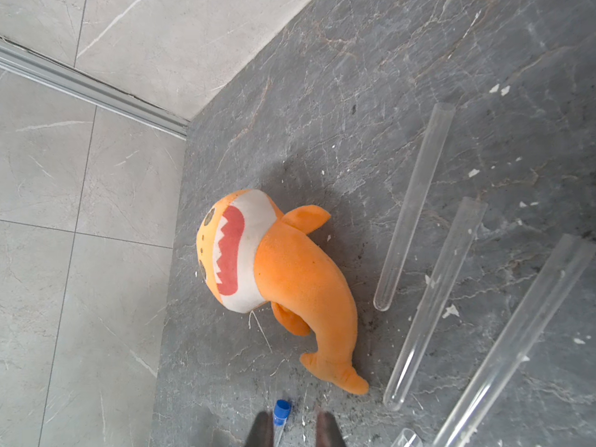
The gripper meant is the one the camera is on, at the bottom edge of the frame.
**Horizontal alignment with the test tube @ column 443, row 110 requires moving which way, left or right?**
right

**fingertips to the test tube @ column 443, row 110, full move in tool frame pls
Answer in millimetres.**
105 millimetres right, then 72 millimetres up, then 188 millimetres forward

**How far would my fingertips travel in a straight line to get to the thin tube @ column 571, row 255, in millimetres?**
163 millimetres

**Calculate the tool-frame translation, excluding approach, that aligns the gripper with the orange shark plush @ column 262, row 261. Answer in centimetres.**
3.5 centimetres left, then 4.1 centimetres down

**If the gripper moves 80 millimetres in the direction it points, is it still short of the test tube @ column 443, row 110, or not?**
yes

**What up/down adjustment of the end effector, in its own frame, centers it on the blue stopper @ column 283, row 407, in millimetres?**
190 millimetres down

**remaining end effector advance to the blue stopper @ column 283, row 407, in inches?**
6.1 inches

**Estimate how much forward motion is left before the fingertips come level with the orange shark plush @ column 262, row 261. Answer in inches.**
6.8 inches

